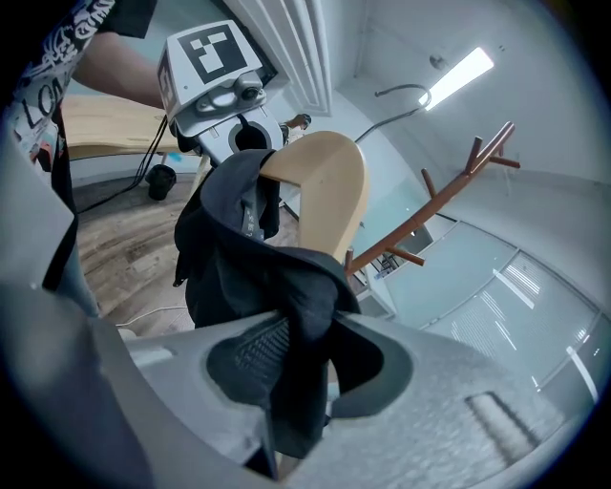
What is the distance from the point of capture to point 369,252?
0.352 meters

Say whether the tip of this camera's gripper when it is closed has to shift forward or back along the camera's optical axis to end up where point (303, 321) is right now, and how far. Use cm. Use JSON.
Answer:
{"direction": "back", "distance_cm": 2.0}

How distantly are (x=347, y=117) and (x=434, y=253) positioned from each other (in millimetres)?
2877

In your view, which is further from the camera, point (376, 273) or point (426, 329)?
point (376, 273)

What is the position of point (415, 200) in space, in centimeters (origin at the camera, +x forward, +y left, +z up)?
(258.5, -227.9, 87.5)

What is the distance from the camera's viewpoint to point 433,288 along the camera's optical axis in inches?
56.43

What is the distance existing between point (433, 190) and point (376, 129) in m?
2.983

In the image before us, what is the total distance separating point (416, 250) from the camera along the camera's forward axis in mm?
3079

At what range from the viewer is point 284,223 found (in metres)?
2.768

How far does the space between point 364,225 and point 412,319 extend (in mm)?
2042

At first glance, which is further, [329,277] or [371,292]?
[371,292]

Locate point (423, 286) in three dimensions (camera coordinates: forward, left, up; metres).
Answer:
(1.597, -1.553, -0.604)

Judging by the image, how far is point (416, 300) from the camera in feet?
5.005

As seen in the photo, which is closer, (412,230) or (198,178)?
(412,230)

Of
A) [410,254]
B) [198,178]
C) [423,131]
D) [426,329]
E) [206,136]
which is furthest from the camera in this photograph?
[423,131]

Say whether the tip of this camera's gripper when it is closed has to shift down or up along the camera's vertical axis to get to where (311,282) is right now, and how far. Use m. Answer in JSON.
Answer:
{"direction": "up", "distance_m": 0.026}

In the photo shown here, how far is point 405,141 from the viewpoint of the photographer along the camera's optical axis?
2.193 meters

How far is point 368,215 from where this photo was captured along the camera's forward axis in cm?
287.9

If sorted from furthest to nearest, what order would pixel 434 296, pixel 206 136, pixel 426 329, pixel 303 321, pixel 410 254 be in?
pixel 434 296, pixel 426 329, pixel 410 254, pixel 206 136, pixel 303 321

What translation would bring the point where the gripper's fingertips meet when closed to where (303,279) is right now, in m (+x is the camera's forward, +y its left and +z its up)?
(-0.013, -0.004, 0.028)

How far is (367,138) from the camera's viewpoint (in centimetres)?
233.2

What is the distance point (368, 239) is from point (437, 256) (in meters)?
1.502

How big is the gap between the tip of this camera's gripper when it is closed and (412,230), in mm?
339

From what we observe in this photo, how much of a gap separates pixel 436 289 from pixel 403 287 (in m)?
0.505

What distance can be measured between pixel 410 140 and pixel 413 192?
41.70 inches

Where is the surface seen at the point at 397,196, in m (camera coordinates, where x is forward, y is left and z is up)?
(2.632, -1.845, 0.930)

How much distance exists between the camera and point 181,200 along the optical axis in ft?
4.010
